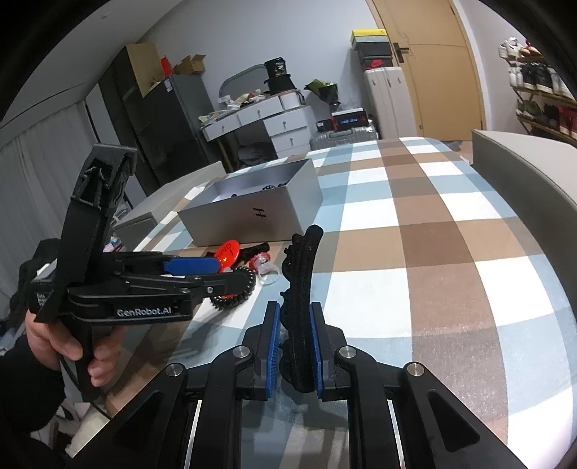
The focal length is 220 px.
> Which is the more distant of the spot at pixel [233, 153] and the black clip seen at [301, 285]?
the spot at pixel [233, 153]
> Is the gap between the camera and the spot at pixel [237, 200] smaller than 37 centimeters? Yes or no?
yes
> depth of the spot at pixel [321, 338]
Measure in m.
0.088 meters
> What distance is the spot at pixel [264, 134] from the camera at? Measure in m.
2.043 meters
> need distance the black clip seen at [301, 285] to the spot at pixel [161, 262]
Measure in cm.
14.6 centimeters
